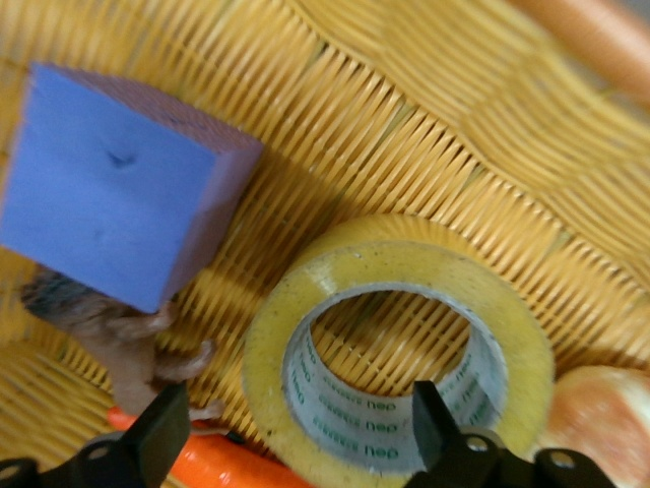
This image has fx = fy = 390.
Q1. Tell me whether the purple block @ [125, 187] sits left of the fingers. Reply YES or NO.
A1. YES

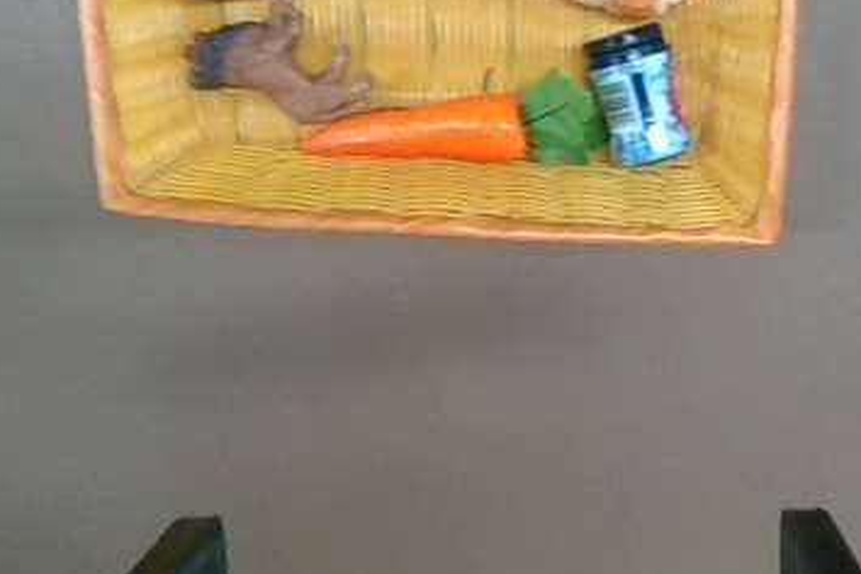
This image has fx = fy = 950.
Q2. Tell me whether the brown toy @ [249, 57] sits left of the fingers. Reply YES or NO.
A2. YES

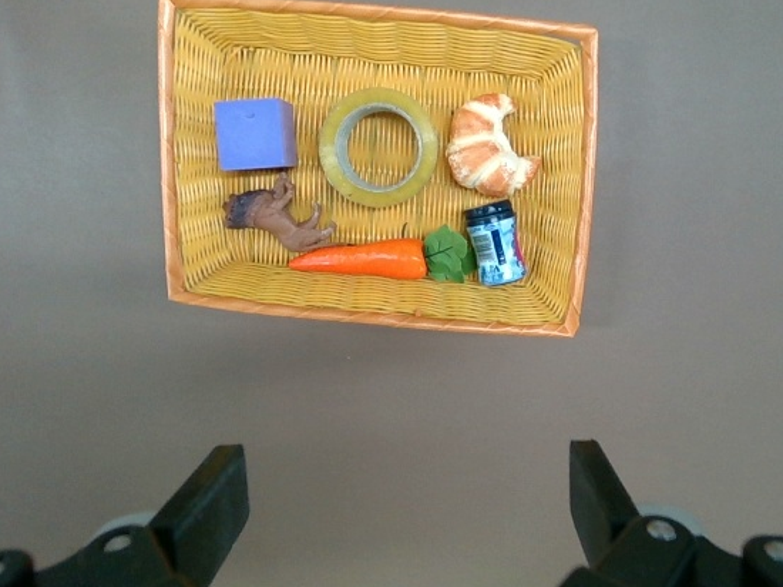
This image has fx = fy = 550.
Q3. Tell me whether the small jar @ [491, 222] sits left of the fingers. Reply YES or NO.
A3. NO

